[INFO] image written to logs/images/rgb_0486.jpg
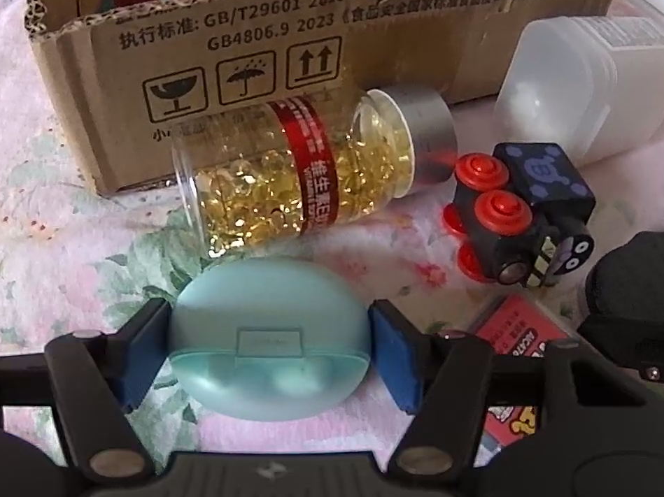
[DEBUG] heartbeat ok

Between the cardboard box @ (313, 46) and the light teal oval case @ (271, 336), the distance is 9 cm.
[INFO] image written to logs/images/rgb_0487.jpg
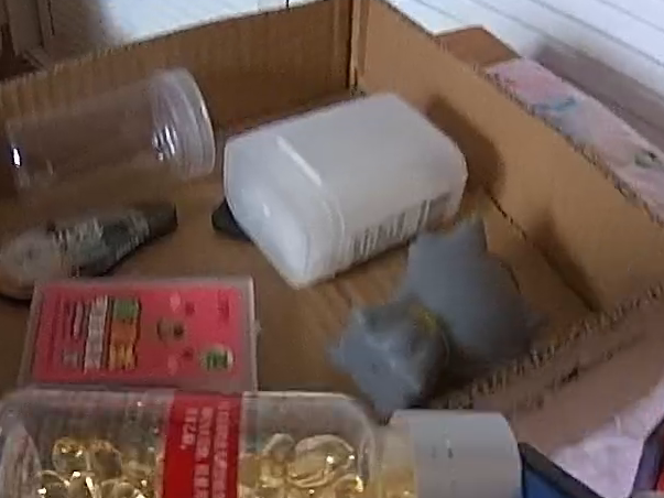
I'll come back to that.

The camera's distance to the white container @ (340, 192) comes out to 31 cm.
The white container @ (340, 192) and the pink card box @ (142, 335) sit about 9 cm from each other.
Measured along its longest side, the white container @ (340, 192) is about 10 cm.
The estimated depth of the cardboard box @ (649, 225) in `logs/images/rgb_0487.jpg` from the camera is 28 cm.
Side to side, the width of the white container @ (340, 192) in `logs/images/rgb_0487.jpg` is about 7 cm.
